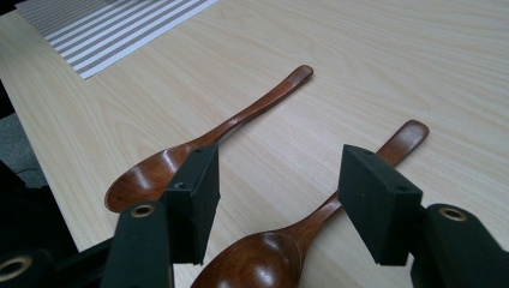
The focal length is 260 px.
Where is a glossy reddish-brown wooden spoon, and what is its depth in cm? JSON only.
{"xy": [138, 186], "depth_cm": 17.5}
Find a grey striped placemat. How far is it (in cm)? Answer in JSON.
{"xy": [94, 30], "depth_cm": 34.8}
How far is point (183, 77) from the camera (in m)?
0.254
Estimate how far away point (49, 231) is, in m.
0.264
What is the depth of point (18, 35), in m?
0.379
